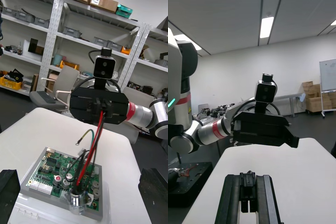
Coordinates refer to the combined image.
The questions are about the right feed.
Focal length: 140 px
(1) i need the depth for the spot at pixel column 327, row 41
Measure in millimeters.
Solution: 5111
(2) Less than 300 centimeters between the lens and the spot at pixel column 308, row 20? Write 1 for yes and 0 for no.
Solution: 0
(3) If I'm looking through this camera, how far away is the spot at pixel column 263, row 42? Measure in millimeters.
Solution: 5276
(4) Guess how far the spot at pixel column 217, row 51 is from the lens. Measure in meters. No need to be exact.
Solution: 5.62
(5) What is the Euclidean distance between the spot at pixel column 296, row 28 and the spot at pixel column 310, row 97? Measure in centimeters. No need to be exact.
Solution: 242
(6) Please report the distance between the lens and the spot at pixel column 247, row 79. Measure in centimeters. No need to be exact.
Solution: 560
